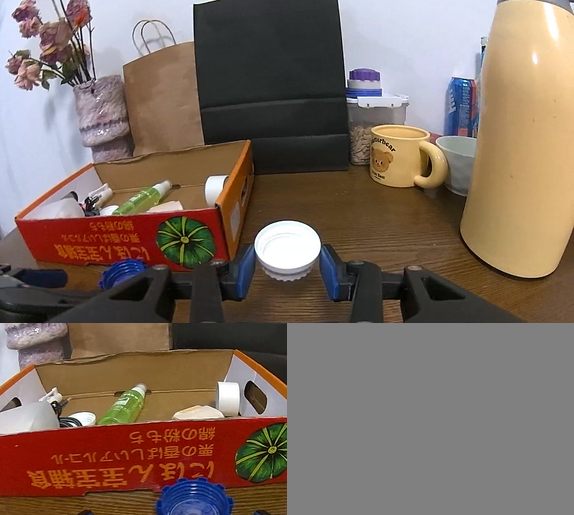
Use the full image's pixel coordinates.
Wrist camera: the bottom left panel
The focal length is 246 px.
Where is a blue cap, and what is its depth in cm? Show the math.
Position in the image: (194, 512)
Edge pixels: (155, 510), (231, 511)
Size in the image = sqrt((231 - 155)**2 + (511 - 510)**2) = 76 px
True size ~ 5.1 cm
Depth = focal length * true size / size in the image = 246 * 5.1 / 76 = 16.5 cm
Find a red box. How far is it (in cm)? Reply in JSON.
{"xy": [109, 459], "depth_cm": 17.7}
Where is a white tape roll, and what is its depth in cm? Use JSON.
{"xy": [228, 398], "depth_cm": 28.9}
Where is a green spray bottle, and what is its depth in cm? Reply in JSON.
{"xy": [124, 408], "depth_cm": 27.1}
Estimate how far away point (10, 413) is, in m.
0.197
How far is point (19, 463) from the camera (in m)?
0.171
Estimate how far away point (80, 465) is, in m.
0.178
